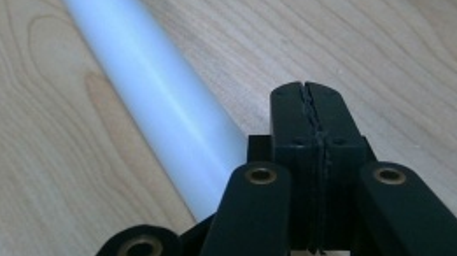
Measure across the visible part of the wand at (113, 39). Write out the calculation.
Actual size ≈ 2.6 cm
Edges: (92, 53), (151, 17)
Size in the image = √((151 - 92)² + (53 - 17)²) = 69 px
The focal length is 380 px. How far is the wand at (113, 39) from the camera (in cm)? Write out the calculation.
Depth = focal length × actual size / size in the image = 380 × 2.6 / 69 = 14.3 cm
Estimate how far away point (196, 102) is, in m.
0.115
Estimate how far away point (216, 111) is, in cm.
11.3
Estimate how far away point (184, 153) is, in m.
0.096
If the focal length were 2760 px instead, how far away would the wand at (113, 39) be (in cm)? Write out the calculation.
Depth = focal length × actual size / size in the image = 2760 × 2.6 / 69 = 104.0 cm
